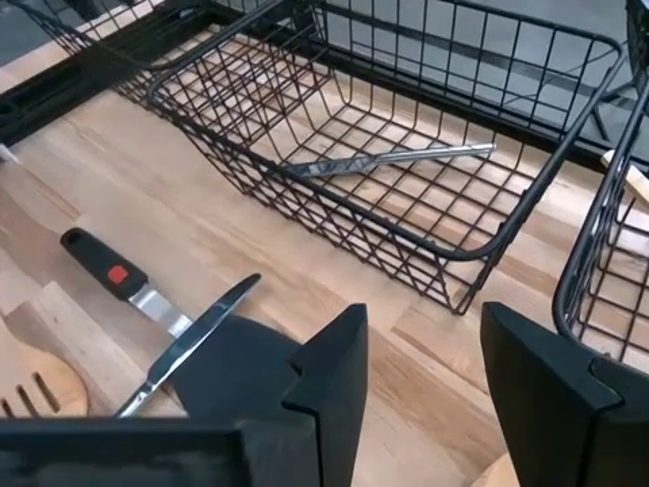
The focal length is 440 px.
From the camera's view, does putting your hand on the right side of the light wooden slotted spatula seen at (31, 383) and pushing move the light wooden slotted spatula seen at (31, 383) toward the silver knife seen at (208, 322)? no
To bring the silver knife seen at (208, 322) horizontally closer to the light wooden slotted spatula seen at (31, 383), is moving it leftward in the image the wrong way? no
